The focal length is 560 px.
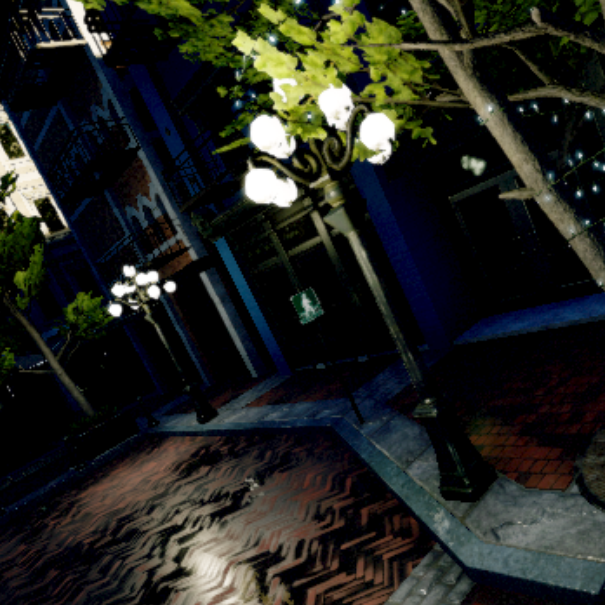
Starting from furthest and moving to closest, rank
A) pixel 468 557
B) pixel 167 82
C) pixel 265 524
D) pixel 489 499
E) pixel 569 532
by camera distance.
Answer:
1. pixel 167 82
2. pixel 265 524
3. pixel 489 499
4. pixel 468 557
5. pixel 569 532

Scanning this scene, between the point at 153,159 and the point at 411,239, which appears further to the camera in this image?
the point at 153,159

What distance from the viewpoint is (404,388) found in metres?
8.20

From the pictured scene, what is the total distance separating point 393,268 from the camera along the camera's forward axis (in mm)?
9308

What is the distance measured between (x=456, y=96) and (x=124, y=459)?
471 inches

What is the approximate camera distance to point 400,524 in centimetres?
489

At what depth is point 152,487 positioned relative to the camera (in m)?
10.0

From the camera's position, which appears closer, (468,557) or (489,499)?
(468,557)

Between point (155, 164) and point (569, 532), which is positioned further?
point (155, 164)

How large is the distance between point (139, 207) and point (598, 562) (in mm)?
15216

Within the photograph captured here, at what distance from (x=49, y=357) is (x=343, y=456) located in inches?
392

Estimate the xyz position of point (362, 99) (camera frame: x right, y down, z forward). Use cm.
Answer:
(45, -142, 398)

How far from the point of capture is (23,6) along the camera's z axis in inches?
632

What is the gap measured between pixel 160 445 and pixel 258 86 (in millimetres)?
7977

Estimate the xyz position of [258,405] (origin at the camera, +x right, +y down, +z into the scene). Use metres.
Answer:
(-0.84, 2.18, 11.72)

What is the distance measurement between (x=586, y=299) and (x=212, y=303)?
10.4 meters

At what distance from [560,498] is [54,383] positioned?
70.5 ft

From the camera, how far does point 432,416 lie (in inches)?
173

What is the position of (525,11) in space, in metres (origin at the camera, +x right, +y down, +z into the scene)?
(1.80, -2.31, 4.32)

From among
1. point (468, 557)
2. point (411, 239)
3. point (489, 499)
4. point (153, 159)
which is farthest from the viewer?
point (153, 159)

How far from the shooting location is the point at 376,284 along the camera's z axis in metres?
4.41

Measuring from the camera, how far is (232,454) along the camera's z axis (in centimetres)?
965

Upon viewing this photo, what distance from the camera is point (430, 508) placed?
4.59m
